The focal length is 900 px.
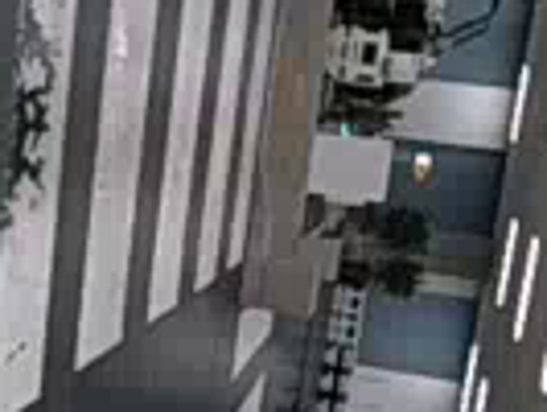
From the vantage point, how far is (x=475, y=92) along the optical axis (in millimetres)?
14516

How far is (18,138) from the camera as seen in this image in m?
2.54

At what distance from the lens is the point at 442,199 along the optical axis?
14668 millimetres

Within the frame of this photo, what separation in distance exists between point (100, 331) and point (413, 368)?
11.76m

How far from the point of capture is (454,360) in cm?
1462.7

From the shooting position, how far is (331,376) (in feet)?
48.67

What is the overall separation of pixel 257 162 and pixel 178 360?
2037mm

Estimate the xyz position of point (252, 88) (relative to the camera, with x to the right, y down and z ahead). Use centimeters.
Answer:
(-15.9, -76.7, 602.9)

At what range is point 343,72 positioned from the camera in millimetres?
9316

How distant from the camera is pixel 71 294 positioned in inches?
123.63

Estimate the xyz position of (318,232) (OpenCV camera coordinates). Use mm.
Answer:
(456, 307, 9879)

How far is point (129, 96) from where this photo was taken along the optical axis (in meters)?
3.51

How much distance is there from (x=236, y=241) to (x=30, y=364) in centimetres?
351.0

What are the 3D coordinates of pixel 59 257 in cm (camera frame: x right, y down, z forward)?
(-73.2, 17.5, 297.4)

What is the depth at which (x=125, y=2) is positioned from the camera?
329.0 cm

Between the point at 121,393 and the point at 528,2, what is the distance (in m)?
11.85

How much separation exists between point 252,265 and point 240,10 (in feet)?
7.42
